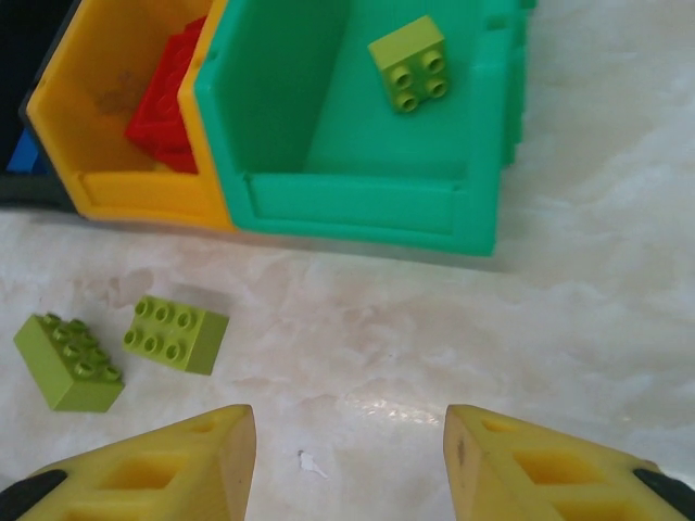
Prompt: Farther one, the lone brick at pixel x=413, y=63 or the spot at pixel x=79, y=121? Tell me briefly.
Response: The more distant is the spot at pixel x=79, y=121.

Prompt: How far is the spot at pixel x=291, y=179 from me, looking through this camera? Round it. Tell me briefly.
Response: I'd say 18 cm.

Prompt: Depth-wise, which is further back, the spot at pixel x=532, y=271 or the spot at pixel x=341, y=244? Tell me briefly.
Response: I'd go with the spot at pixel x=341, y=244.

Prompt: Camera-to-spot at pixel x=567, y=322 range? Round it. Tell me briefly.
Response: The camera is 17 cm from the spot at pixel x=567, y=322.

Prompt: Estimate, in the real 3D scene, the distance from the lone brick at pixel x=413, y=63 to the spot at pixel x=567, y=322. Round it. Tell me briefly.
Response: My estimate is 13 cm.

